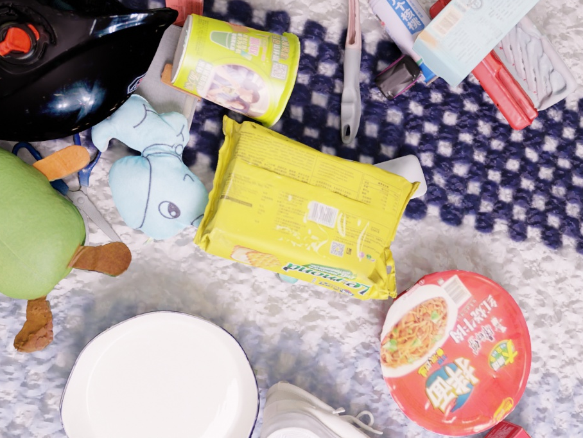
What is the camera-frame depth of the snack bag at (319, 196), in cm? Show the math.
Opposite edges: (212, 182), (394, 237)
Real span across the line of sight ≈ 21.8 cm
Apparent span = √((394 - 212)² + (237 - 182)²) = 190 px
Focal length ≈ 590 px
Depth = focal length × real span / apparent span = 590 × 21.8 / 190 = 67.7 cm
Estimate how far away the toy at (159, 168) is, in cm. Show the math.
Opposite edges: (128, 98), (177, 234)
Real span across the line of sight ≈ 16.5 cm
Apparent span = √((177 - 128)² + (234 - 98)²) = 145 px
Depth = focal length × real span / apparent span = 590 × 16.5 / 145 = 67.1 cm
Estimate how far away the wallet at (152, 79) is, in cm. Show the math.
Opposite edges: (181, 27), (146, 99)
Real span across the line of sight ≈ 9.5 cm
Apparent span = √((181 - 146)² + (99 - 27)²) = 80 px
Depth = focal length × real span / apparent span = 590 × 9.5 / 80 = 70.1 cm
